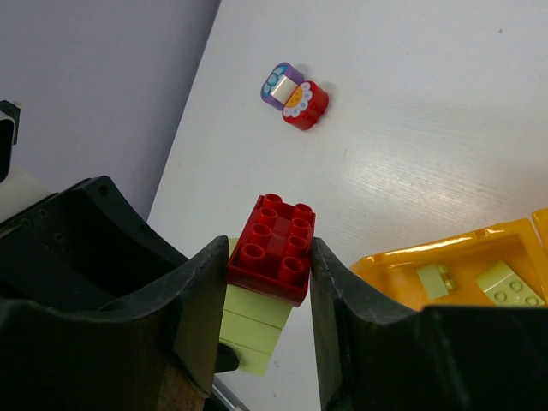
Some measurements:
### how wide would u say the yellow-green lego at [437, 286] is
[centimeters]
2.2 cm or so.

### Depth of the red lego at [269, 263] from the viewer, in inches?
5.3 in or so.

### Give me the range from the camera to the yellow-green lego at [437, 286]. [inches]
Close to 12.6 in.

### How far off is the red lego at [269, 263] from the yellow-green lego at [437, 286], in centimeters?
24.8 cm

